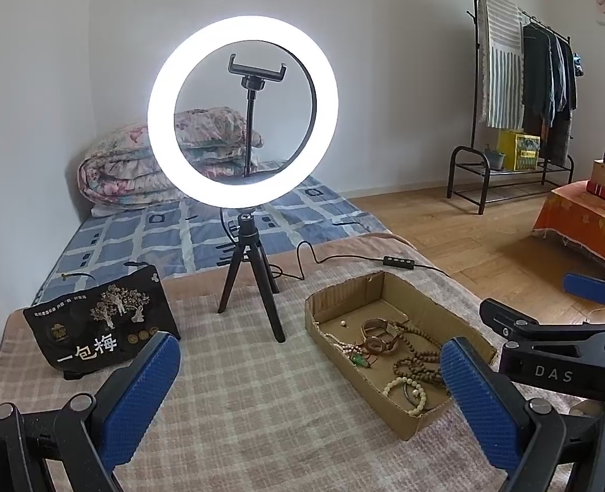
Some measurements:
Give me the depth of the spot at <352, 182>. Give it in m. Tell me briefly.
Approximately 1.997 m.
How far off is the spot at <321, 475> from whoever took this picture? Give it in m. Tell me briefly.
0.283 m from the camera.
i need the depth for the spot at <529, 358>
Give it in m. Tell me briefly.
About 0.117 m.
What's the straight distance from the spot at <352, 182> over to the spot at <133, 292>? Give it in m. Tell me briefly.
Estimated: 1.748 m.
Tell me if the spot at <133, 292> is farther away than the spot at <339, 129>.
no
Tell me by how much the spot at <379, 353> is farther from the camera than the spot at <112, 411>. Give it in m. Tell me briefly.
0.375 m more distance.
